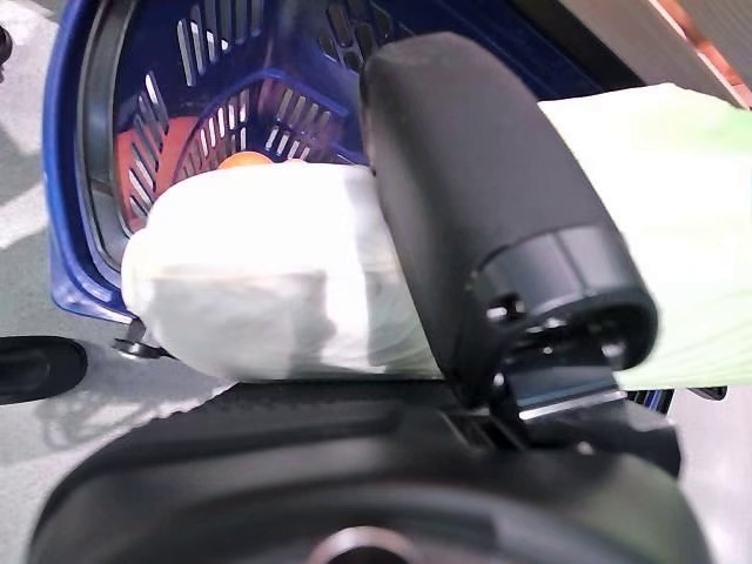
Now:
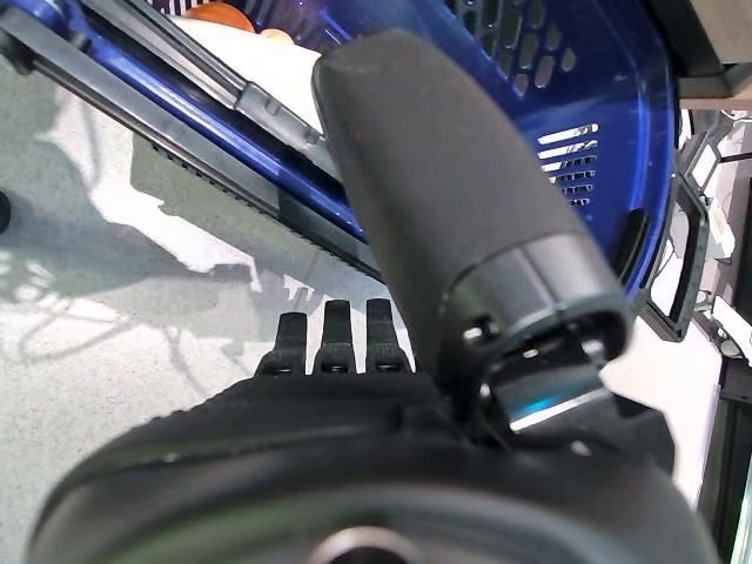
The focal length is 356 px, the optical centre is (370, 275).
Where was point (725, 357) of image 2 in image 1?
out of view
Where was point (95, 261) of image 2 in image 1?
[162, 387]
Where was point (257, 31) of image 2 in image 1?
[276, 161]
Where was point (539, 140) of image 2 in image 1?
hidden
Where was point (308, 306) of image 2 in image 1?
hidden
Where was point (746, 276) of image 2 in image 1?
out of view
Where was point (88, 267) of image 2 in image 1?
[156, 394]
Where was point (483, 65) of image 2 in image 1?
hidden
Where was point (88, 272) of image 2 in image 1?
[157, 398]
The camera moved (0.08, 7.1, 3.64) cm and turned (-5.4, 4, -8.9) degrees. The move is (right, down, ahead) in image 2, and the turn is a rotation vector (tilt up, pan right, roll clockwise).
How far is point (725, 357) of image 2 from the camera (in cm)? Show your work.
Match in image 1: out of view, so can't triangulate
Estimated depth ≈ 109.8 cm
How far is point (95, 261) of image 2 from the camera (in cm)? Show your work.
Match in image 1: (162, 387)
Lens distortion: small
Without the rotation = (162, 387) rotated by (5.4, -4, 8.9) degrees = (119, 320)
Shift in y = 320 − 261 = 59 px
Pixels from centre = 320 − 275 = 45 px
Depth = (focal length × move down − pixels from centre × move ahead) / shift = (356 × 7.1 − 45 × 3.64) / 59 = (2527.6 − 163.8) / 59 = 2363.8 / 59 = 40.1 cm
